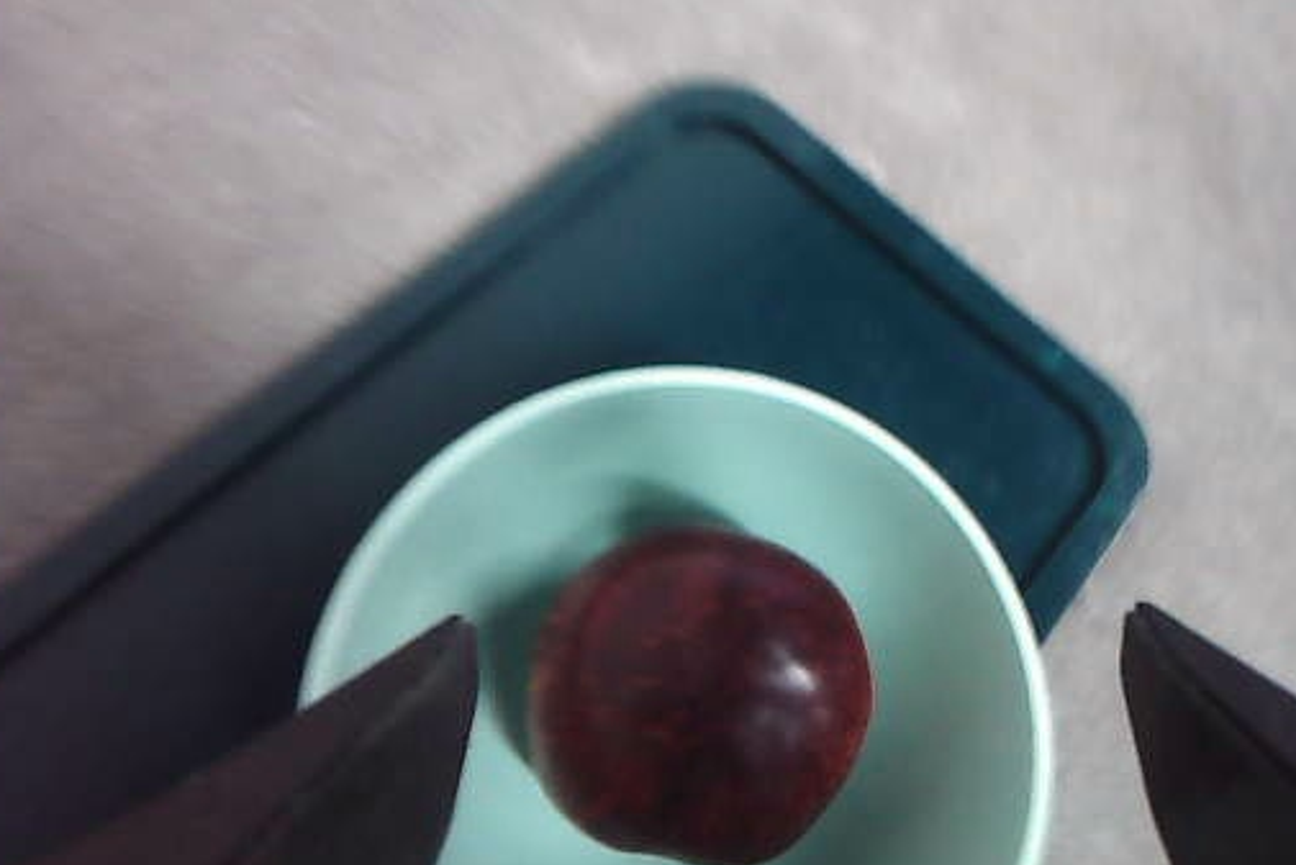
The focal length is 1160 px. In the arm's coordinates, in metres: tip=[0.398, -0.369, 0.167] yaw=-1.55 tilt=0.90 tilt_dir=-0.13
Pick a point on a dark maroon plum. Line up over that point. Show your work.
Dark maroon plum: at (704, 694)
Where the gripper would land: (724, 787)
Offset right in the picture: about -0.004 m
Offset up in the picture: about 0.014 m
Picture right, in the arm's axes = (cos(yaw), sin(yaw)) = (cos(-1.55), sin(-1.55)) = (0.021, -1.000)
Picture up, in the arm's axes = (-sin(yaw), cos(yaw)) = (1.000, 0.021)
Move = offset right * picture right + offset up * picture up = -0.004 * (0.021, -1.000) + 0.014 * (1.000, 0.021) = (0.014, 0.004) m
New position = tip + move = (0.398, -0.369) + (0.014, 0.004) = (0.412, -0.365) m
Distance to move = sqrt(0.014^2 + 0.004^2) = 0.015 m
Lined up to begin with (within 0.02 m)? 0.015 < 0.02, so yes
